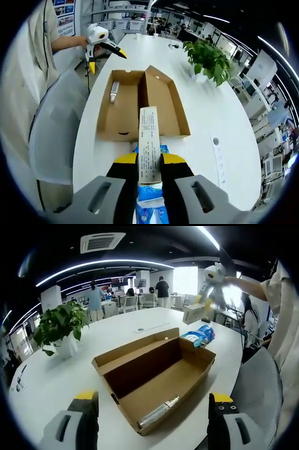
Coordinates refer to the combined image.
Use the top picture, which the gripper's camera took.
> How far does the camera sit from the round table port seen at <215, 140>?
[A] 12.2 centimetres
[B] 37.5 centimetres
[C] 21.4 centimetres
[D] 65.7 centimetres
[B] 37.5 centimetres
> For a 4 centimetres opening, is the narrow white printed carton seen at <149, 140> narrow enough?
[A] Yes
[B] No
[A] Yes
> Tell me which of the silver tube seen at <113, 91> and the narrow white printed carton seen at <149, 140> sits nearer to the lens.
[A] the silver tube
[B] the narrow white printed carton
[B] the narrow white printed carton
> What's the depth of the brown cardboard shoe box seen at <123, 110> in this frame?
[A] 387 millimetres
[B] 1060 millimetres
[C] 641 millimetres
[A] 387 millimetres
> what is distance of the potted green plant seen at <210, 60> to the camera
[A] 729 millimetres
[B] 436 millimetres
[B] 436 millimetres
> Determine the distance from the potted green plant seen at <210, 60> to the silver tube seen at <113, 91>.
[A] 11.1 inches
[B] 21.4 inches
[B] 21.4 inches
